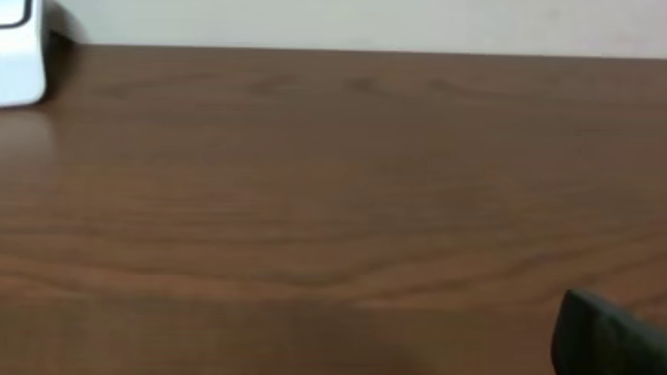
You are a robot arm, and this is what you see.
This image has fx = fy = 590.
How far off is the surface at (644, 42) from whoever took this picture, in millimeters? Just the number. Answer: 619
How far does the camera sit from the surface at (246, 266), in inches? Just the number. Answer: 13.3
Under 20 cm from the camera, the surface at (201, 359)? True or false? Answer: false
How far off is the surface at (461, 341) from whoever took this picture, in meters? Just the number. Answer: 0.315
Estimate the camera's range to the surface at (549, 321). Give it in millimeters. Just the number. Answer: 333
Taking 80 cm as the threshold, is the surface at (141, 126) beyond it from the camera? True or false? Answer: false
